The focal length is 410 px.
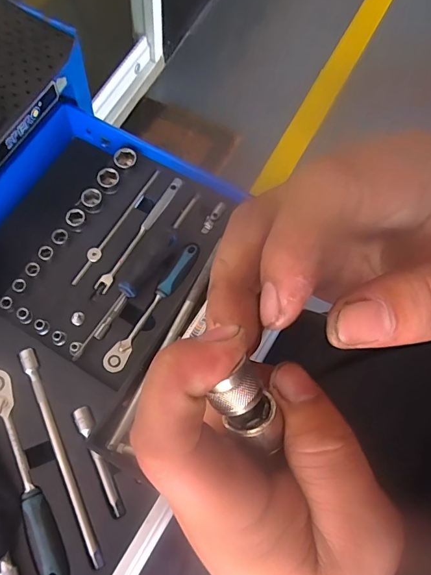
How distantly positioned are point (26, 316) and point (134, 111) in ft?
4.95

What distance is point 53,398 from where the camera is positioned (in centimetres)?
42.4

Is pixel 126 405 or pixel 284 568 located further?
pixel 126 405

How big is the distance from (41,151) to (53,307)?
0.787 feet

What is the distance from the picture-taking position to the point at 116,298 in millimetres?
484

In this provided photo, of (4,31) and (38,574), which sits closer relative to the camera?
(38,574)

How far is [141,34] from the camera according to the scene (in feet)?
5.65

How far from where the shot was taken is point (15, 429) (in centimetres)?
40.6

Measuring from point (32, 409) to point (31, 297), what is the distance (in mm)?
135

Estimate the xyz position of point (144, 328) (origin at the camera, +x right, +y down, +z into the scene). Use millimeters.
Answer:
(-86, 50, 473)

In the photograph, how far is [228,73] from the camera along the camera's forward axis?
2.20 metres

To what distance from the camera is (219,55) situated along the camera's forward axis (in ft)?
6.97

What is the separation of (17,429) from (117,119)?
1550mm

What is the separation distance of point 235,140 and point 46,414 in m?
1.47

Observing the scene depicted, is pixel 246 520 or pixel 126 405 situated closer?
pixel 246 520

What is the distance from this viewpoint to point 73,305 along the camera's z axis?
1.555ft

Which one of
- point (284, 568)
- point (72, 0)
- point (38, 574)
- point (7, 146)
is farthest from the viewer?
point (72, 0)

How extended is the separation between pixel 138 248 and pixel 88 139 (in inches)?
8.39

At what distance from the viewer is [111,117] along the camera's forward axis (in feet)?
5.55

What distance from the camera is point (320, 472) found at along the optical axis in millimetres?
124

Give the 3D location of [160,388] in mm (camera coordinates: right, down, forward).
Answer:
(-16, 28, 108)

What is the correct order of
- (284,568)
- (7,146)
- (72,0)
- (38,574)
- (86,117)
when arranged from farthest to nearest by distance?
(72,0) → (86,117) → (7,146) → (38,574) → (284,568)

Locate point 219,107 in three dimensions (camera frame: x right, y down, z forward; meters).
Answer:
(-0.002, -0.878, 2.249)
